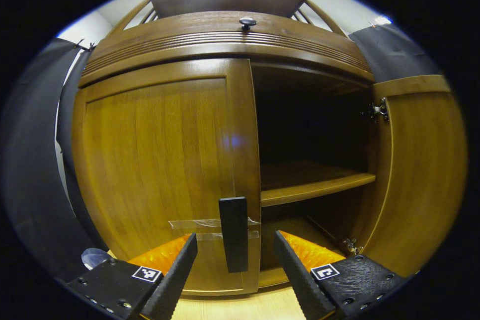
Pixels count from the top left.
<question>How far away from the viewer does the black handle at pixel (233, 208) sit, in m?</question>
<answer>0.16</answer>
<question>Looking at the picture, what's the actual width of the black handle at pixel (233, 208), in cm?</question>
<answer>3</answer>
